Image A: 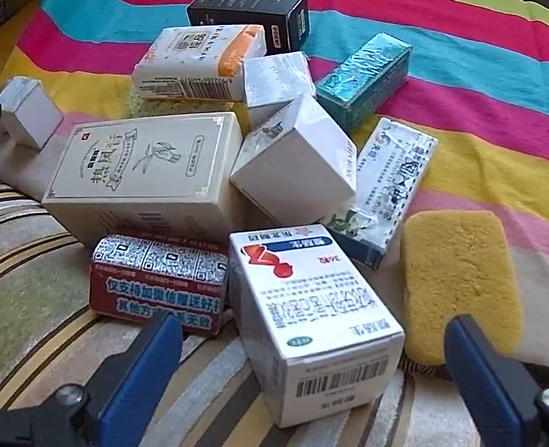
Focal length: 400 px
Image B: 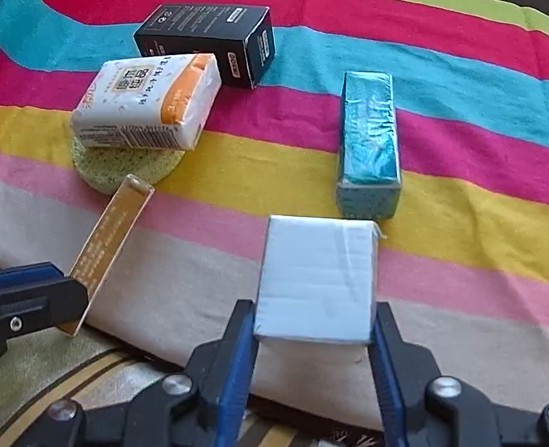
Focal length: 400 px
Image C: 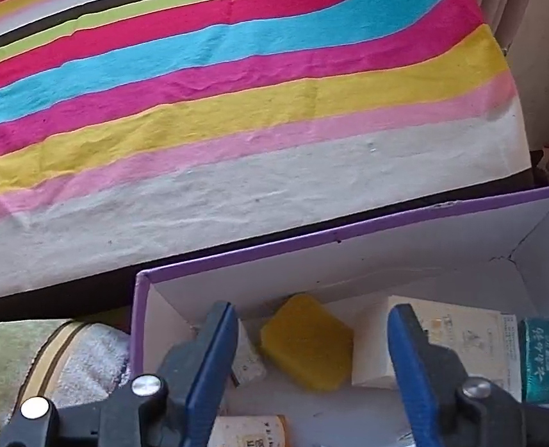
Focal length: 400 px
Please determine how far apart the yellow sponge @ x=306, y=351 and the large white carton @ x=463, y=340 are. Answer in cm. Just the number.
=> 10.4
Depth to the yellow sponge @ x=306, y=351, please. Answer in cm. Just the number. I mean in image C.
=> 25.9
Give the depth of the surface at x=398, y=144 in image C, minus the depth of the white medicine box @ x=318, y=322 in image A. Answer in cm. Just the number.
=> 13.5
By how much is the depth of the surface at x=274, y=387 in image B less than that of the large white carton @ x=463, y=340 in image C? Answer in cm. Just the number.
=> 6.6
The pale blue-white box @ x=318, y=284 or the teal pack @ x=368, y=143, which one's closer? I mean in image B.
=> pale blue-white box
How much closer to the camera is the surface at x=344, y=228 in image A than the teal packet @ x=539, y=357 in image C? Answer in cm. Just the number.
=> 6.7
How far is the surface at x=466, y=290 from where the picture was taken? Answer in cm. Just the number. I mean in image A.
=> 14.4
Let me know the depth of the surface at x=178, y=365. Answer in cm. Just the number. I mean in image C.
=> 9.0
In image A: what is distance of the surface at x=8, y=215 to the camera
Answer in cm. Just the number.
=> 21.3
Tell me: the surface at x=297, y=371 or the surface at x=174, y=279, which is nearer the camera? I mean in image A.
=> surface at x=297, y=371
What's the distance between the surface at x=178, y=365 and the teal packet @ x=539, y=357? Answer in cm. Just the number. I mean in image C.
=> 27.7
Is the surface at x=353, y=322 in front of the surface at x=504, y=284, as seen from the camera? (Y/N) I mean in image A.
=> Y.
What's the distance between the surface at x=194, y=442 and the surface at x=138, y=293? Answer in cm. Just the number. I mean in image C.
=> 13.6
